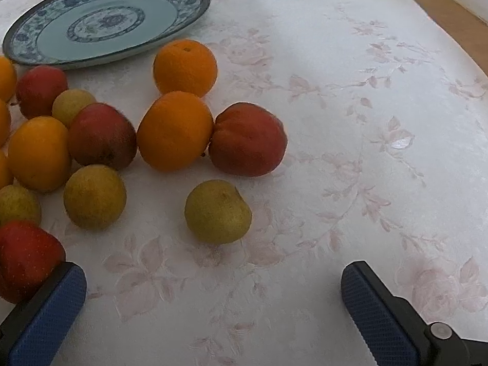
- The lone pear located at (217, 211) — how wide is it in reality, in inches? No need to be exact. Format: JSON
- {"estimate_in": 1}
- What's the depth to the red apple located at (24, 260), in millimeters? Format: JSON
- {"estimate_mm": 89}
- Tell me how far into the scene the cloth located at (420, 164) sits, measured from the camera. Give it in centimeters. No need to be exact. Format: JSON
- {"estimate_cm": 15}
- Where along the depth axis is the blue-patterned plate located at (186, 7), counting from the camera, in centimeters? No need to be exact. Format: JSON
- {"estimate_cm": 24}
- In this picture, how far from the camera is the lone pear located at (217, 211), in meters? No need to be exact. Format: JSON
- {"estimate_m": 0.11}
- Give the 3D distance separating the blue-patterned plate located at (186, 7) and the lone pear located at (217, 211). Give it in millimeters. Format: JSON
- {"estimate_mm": 199}
